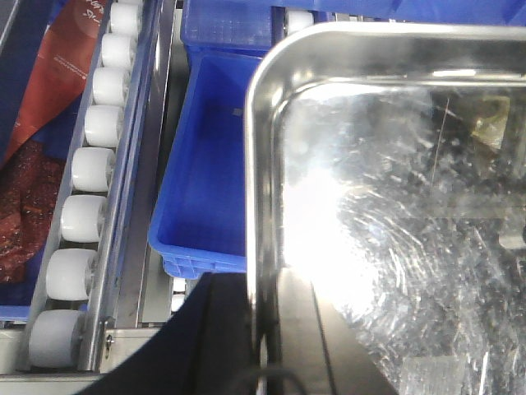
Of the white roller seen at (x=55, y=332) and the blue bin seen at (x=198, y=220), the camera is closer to the white roller.
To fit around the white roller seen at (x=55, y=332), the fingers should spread 2.6cm.
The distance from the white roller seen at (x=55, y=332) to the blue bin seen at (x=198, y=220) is 56.5cm.
